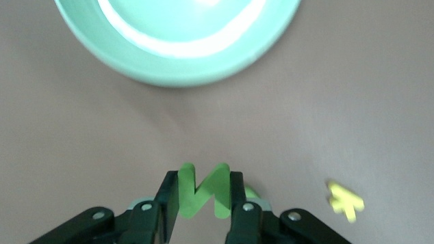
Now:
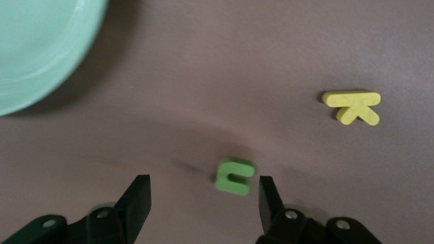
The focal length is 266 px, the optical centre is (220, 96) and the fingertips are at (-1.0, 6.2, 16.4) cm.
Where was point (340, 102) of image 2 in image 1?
[338, 193]
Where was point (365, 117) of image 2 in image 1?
[347, 212]
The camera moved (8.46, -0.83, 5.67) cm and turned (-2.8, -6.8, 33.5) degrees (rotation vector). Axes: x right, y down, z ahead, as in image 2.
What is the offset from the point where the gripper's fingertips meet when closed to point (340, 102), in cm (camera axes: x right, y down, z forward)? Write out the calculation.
Same point in image 1: (338, 193)
Lens distortion: small
Without the rotation = (338, 193) rotated by (2.8, 6.8, -33.5) degrees = (408, 91)
Disparity in x = 408 − 340 = 68 px
Pixels from centre = 408 − 220 = 188 px
Depth = (focal length × move right − pixels from centre × move ahead) / disparity = (266 × 8.46 − 188 × 5.67) / 68 = (2250.36 − 1065.96) / 68 = 1184.4 / 68 = 17.4 cm
Right of the camera = (x − centre x) × depth / focal length = (340 − 220) × 17.4 / 266 = 7.8 cm
Down from the camera = (y − centre y) × depth / focal length = (102 − 96) × 17.4 / 266 = 0.4 cm
From the fingertips = (right, down, depth) − fingertips = (7.8, 0.4, 17.4) − (-1.0, 6.2, 16.4) = (8.8, -5.8, 1.0) cm
Is that point where the fingertips would close? no
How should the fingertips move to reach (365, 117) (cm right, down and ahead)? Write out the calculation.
Same point in image 1: (347, 212)
Lens distortion: small
Without the rotation = (347, 212) rotated by (2.8, 6.8, -33.5) degrees = (428, 102)
Disparity in x = 428 − 365 = 63 px
Pixels from centre = 428 − 220 = 208 px
Depth = (focal length × move right − pixels from centre × move ahead) / disparity = (266 × 8.46 − 208 × 5.67) / 63 = (2250.36 − 1179.36) / 63 = 1071 / 63 = 17.0 cm
Right of the camera = (x − centre x) × depth / focal length = (365 − 220) × 17.0 / 266 = 9.3 cm
Down from the camera = (y − centre y) × depth / focal length = (117 − 96) × 17.0 / 266 = 1.3 cm
From the fingertips = (right, down, depth) − fingertips = (9.3, 1.3, 17.0) − (-1.0, 6.2, 16.4) = (10.3, -4.9, 0.6) cm
Is that point where the fingertips would close? no
